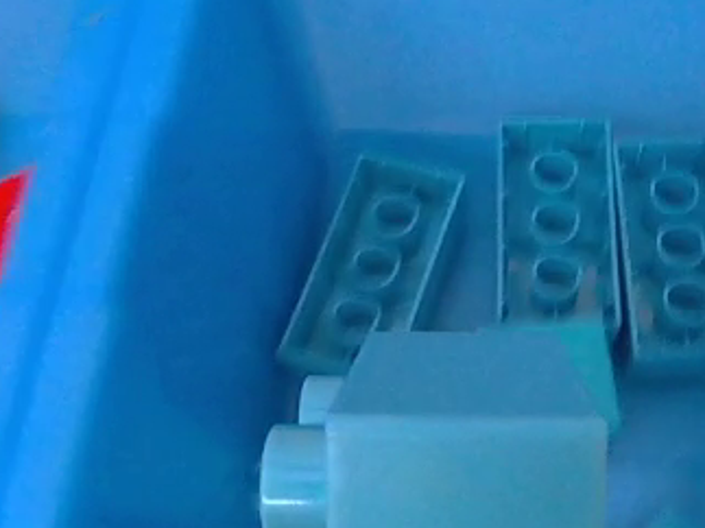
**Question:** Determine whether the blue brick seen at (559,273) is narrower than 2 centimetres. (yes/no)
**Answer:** No

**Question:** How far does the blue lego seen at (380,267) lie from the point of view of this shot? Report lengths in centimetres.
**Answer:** 23.9 centimetres

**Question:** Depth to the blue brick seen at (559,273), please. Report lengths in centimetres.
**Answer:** 23.1 centimetres

